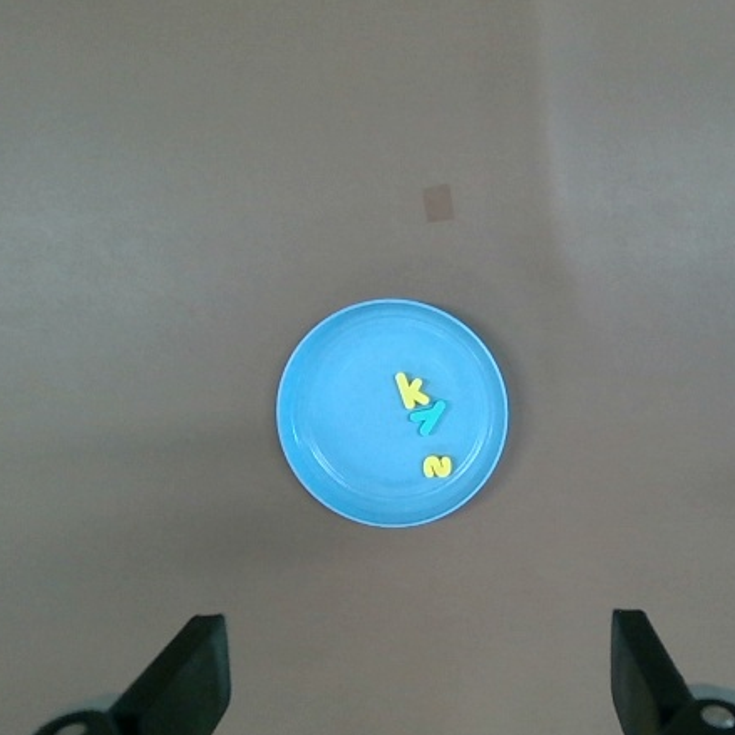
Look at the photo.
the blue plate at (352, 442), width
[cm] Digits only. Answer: 19.7
